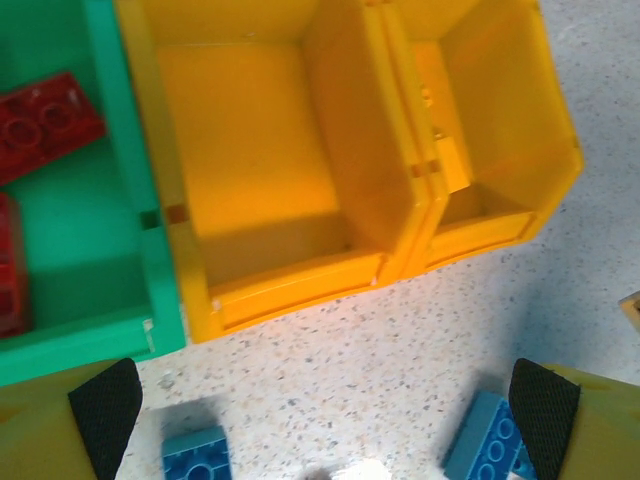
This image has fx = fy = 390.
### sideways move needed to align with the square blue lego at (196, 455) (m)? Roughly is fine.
Left 0.06 m.

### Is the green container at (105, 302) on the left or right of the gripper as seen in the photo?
Left.

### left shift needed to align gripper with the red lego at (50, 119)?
Yes.

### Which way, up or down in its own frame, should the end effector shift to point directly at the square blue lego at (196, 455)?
Down.

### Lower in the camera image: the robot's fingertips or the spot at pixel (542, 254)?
The robot's fingertips.

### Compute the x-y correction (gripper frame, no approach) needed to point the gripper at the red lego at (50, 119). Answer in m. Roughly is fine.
Left 0.13 m, up 0.04 m.

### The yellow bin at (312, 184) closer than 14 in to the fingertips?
Yes.

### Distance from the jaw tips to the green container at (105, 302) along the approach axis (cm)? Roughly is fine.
Roughly 9 cm.

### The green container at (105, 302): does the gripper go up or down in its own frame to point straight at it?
Down.

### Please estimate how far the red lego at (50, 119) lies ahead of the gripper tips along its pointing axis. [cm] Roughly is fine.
Roughly 12 cm.

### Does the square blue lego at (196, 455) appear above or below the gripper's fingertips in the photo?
Below.

